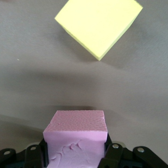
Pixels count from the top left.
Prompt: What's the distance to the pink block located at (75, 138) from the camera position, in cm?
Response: ~12.0cm

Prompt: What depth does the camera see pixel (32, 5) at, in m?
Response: ~0.195m

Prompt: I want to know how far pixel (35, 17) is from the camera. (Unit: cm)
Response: ~19.6cm

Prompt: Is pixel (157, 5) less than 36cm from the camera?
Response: yes

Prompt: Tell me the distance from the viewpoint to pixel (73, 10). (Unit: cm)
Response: ~13.1cm

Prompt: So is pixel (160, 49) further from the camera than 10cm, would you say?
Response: yes

